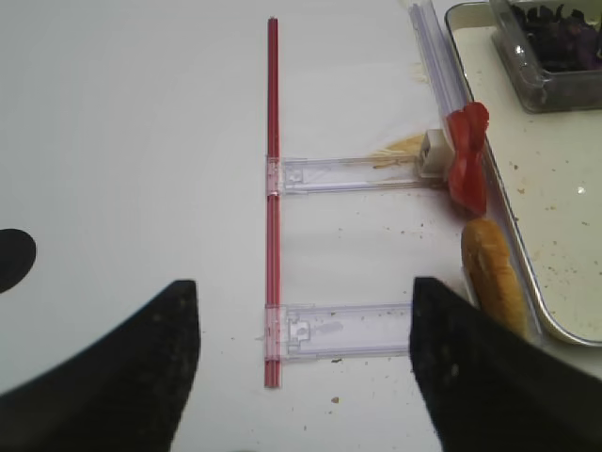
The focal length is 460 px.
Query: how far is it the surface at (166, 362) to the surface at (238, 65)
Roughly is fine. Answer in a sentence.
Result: That's roughly 43 centimetres.
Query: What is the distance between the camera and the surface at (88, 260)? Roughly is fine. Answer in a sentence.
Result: It's 37 centimetres away.
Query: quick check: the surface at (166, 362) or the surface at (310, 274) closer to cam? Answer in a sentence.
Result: The surface at (166, 362) is the nearer one.
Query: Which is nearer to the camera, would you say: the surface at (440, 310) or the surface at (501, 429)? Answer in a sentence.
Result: That would be the surface at (501, 429).
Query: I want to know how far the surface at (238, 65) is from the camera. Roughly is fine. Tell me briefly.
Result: Roughly 49 centimetres.
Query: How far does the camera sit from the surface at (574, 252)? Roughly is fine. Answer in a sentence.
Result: The depth is 35 centimetres.
